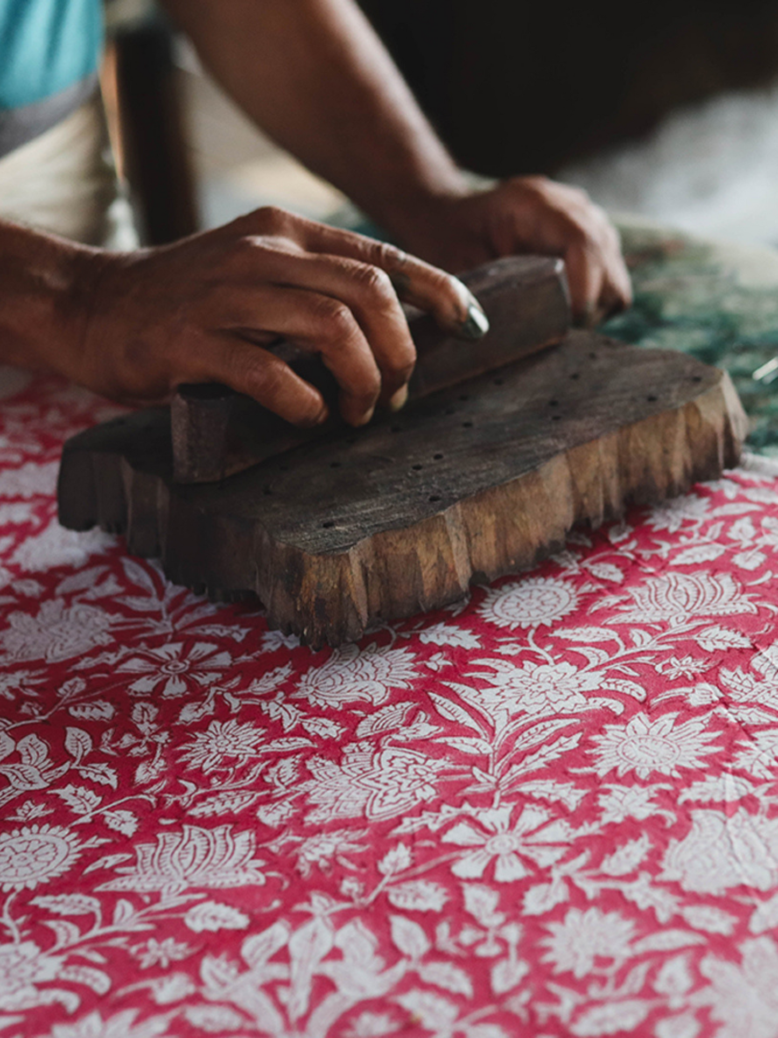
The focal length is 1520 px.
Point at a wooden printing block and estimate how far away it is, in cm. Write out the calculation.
Pixel: (417, 488)
Endpoints: (64, 524), (744, 420)
Apparent size = √((744 - 64)² + (524 - 420)²) = 688 px
Real size ≈ 27.0 cm
Distance = focal length · real size / apparent size = 1520 · 27.0 / 688 = 59.7 cm
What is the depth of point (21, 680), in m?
0.567
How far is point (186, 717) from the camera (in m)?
0.541
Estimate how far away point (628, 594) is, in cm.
57.7
